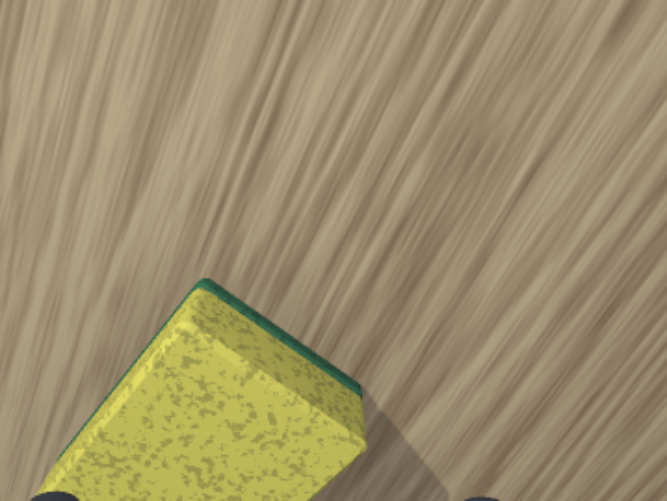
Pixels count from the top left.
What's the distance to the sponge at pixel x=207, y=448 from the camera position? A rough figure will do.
roughly 159mm
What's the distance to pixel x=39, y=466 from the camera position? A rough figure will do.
roughly 201mm
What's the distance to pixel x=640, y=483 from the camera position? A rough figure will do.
roughly 202mm
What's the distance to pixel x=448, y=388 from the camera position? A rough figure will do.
roughly 187mm
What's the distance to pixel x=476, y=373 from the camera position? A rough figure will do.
roughly 184mm
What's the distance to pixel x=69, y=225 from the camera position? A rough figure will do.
roughly 161mm
